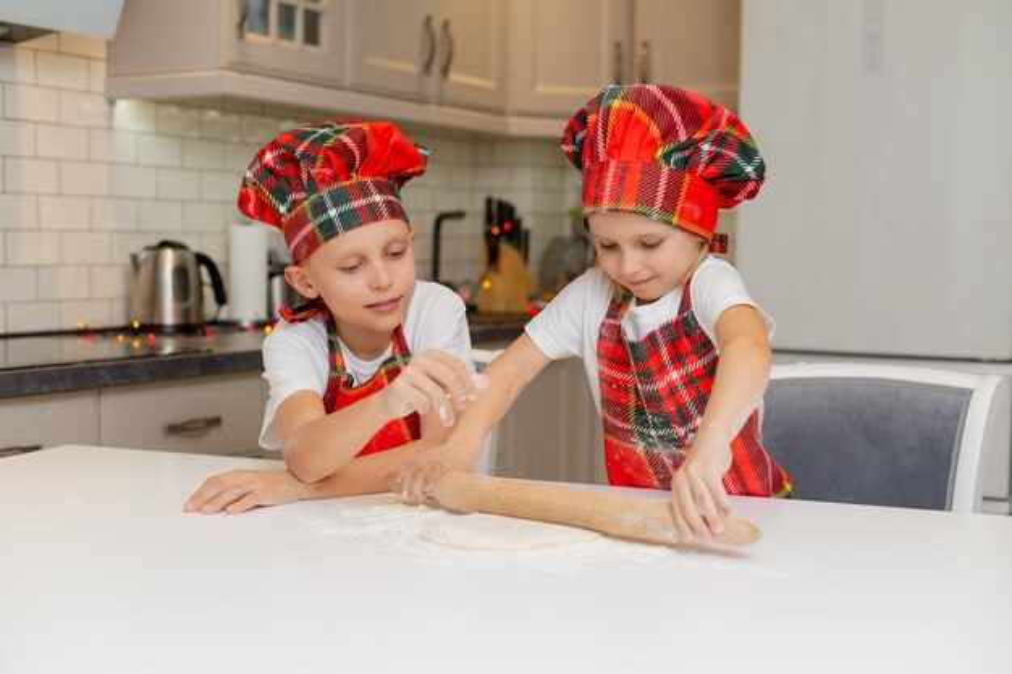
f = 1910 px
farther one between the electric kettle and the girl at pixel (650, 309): the electric kettle
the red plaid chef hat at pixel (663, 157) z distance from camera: 2.43 m
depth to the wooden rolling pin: 2.09 m
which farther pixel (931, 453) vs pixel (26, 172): pixel (26, 172)
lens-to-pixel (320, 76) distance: 4.11 m
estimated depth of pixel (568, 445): 4.52 m
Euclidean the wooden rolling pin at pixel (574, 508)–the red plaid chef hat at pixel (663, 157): 0.55 m
